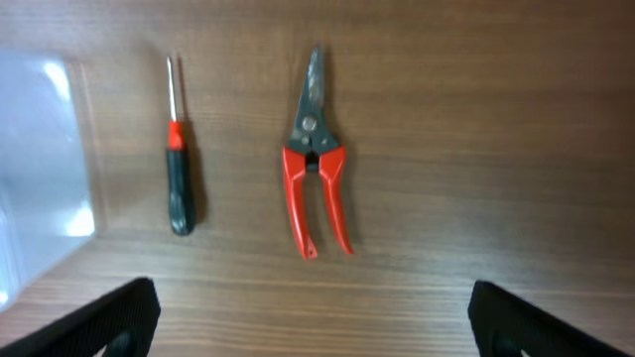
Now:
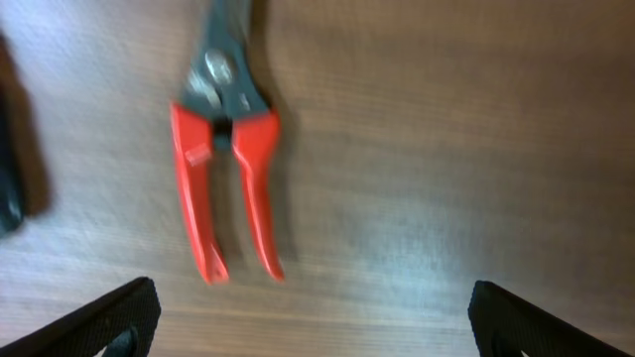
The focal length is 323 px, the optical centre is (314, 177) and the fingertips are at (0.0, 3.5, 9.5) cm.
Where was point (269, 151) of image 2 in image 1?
[340, 170]
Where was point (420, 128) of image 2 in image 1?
[435, 147]
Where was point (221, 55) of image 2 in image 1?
[309, 116]
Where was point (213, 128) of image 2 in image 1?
[307, 160]
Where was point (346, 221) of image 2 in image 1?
[394, 213]
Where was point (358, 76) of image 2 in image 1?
[391, 119]
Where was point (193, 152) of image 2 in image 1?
[295, 176]
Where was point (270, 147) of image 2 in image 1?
[341, 168]
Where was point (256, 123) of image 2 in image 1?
[331, 154]
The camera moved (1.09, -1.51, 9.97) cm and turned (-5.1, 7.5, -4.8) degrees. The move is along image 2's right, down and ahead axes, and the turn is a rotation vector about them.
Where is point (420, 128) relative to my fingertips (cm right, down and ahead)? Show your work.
Match in image 1: (435, 147)
Lens distortion: small
With the camera's turn undone = (435, 147) rotated by (5.1, -7.5, 4.8) degrees = (393, 128)
Shift in x = 393 − 420 = -27 px
Pixels from centre = 393 − 314 = 79 px
Depth = (focal length × move right − pixels from centre × move ahead) ÷ shift = (323 × 1.09 − 79 × 9.97) ÷ (-27) = (352.07 − 787.63) ÷ (-27) = -435.56 ÷ (-27) = 16.1 cm
Right of the camera = (x − centre x) × depth ÷ focal length = (420 − 314) × 16.1 ÷ 323 = 5.3 cm
Down from the camera = (y − centre y) × depth ÷ focal length = (128 − 177) × 16.1 ÷ 323 = -2.4 cm
Offset = (right, down, depth) − fingertips = (5.3, -2.4, 16.1) − (0.0, 3.5, 9.5) = (5.3, -5.9, 6.6) cm
Is that point where the fingertips would close? no
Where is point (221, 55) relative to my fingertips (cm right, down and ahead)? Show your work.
Match in image 1: (309, 116)
Lens distortion: small
With the camera's turn undone = (309, 116) rotated by (5.1, -7.5, 4.8) degrees = (272, 83)
Shift in x = 272 − 221 = 51 px
Pixels from centre = 272 − 314 = -42 px
Depth = (focal length × move right − pixels from centre × move ahead) ÷ shift = (323 × 1.09 − (-42) × 9.97) ÷ 51 = (352.07 − (-418.74)) ÷ 51 = 770.81 ÷ 51 = 15.1 cm
Right of the camera = (x − centre x) × depth ÷ focal length = (221 − 314) × 15.1 ÷ 323 = -4.3 cm
Down from the camera = (y − centre y) × depth ÷ focal length = (55 − 177) × 15.1 ÷ 323 = -5.7 cm
Offset = (right, down, depth) − fingertips = (-4.3, -5.7, 15.1) − (0.0, 3.5, 9.5) = (-4.3, -9.2, 5.6) cm
Is that point where the fingertips would close? no
